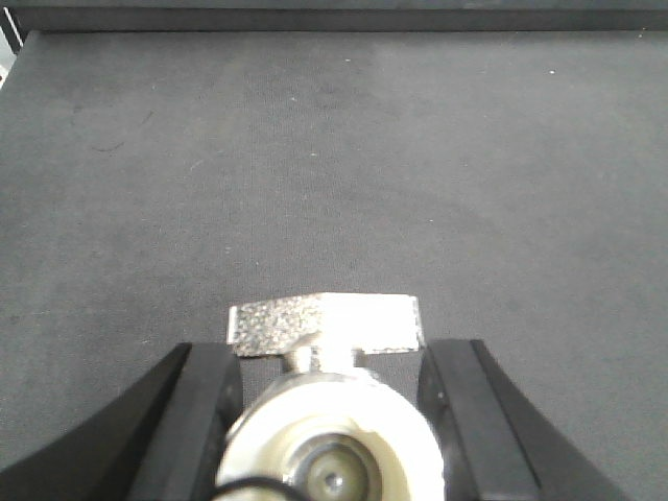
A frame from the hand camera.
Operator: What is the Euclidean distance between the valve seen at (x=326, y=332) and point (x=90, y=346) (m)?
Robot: around 0.439 m
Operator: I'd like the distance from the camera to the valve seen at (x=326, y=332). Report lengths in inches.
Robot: around 4.8 in
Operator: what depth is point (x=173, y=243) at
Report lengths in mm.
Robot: around 574 mm
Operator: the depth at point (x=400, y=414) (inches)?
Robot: around 3.8 in
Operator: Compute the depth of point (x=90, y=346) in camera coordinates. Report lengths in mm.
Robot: around 490 mm
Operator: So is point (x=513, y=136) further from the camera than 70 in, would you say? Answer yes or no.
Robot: no
